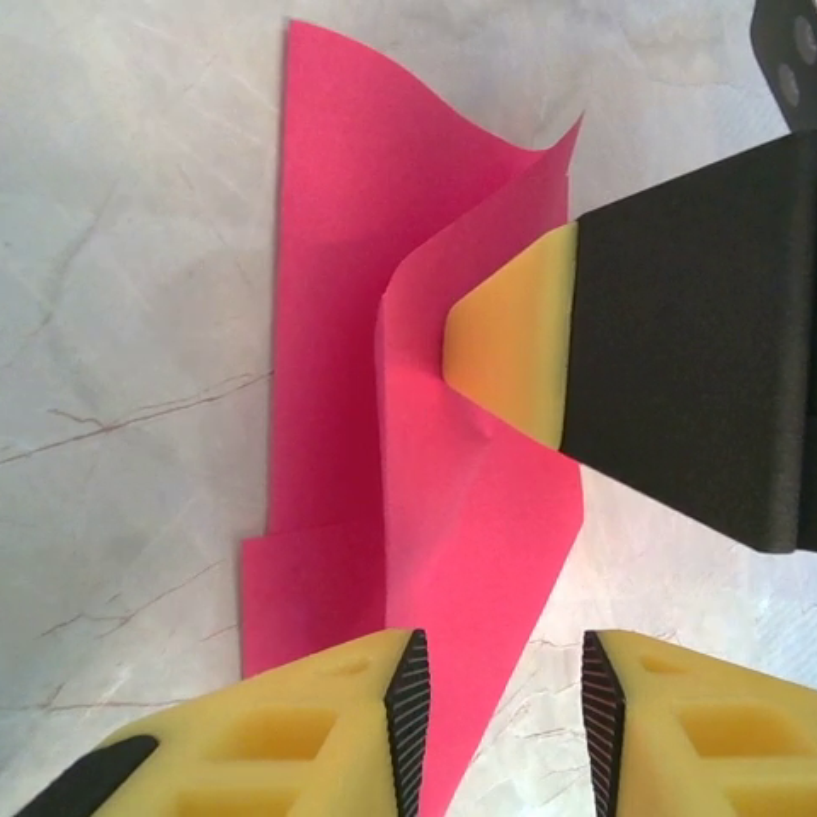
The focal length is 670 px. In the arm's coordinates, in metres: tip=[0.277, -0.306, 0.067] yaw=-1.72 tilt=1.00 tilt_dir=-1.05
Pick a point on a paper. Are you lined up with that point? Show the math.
Paper: pixel (356, 256)
Where the gripper would land if lowered vertically: (300, 618)
Gap right in the image ≈ 0.010 m
Gap up in the image ≈ 0.070 m
Image right, in the arm's axes = (cos(yaw), sin(yaw)) = (cos(-1.72), sin(-1.72)) = (-0.149, -0.989)
Image up, in the arm's axes = (-sin(yaw), cos(yaw)) = (0.989, -0.149)
Move = gap right × image right + gap up × image up = 0.010 × (-0.149, -0.989) + 0.070 × (0.989, -0.149) = (0.068, -0.020) m
Target = tip + move = (0.277, -0.306) + (0.068, -0.020) = (0.345, -0.326) m
Distance to move = √(0.068² + (-0.020)²) = 0.071 m
Lined up (within 0.02 m)? 0.071 ≥ 0.02, so no
